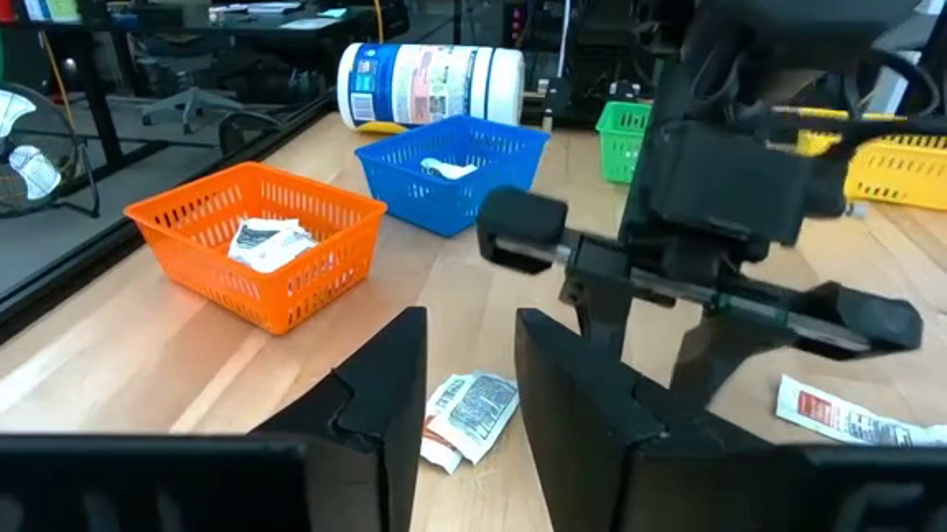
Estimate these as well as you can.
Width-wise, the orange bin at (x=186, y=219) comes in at 17.1 centimeters.
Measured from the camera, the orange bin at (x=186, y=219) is 41.0 centimeters away.
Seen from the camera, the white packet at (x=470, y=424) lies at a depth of 26.7 centimeters.
